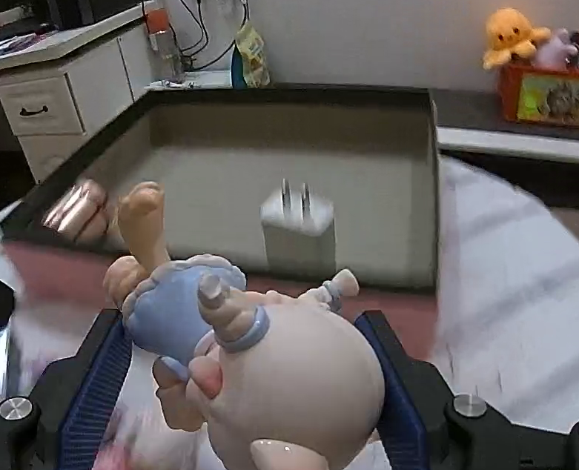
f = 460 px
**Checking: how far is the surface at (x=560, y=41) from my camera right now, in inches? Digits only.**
37.5

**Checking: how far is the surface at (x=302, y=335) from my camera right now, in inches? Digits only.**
3.3

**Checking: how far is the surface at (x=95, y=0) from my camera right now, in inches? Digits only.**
43.9

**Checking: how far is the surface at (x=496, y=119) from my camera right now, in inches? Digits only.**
43.6

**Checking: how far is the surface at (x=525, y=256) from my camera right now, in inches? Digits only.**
10.8

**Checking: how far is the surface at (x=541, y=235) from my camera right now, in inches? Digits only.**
11.3

